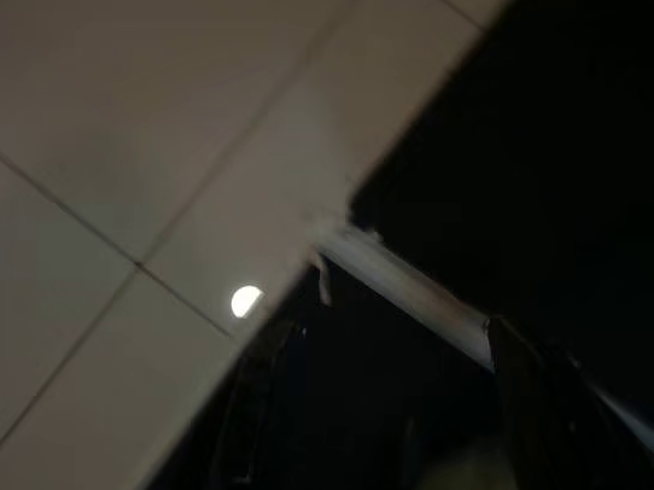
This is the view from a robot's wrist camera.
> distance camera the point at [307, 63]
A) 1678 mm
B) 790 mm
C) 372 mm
B
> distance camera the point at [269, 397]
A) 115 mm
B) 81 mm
B
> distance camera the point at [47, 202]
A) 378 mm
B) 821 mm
B
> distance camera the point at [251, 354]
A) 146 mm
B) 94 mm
B
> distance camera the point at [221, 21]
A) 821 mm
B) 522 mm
A
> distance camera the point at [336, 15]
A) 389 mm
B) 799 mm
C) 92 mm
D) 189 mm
B
